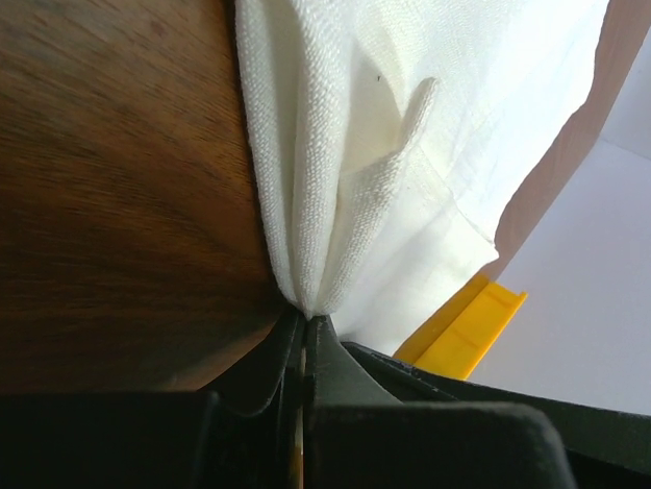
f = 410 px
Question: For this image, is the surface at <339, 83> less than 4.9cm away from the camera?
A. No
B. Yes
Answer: A. No

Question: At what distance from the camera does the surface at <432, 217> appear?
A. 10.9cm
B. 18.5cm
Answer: B. 18.5cm

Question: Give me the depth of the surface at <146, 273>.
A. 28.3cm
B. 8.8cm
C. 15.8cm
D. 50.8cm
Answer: B. 8.8cm

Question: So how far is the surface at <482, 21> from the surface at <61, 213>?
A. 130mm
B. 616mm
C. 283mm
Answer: A. 130mm

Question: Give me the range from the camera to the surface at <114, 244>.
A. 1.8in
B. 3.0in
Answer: B. 3.0in

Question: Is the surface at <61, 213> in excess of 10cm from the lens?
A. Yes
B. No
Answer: B. No

